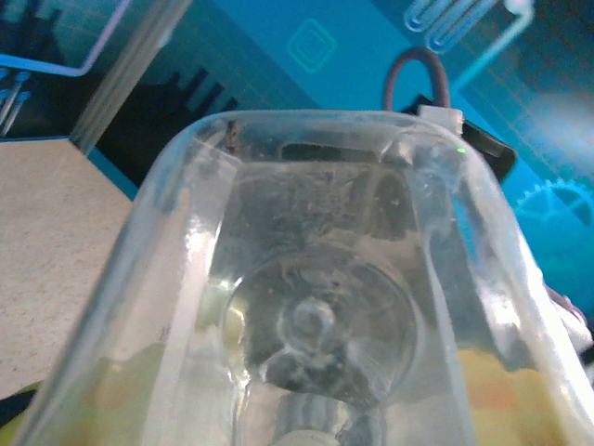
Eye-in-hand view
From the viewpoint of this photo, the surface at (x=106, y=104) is 759 mm away.
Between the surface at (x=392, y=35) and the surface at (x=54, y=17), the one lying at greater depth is the surface at (x=392, y=35).
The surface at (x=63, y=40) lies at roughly 586 mm from the camera.
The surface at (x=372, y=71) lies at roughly 658 mm from the camera.
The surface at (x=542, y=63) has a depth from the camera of 602 mm.
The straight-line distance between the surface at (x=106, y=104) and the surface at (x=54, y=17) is 227 mm.
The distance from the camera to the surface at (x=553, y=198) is 658 mm.
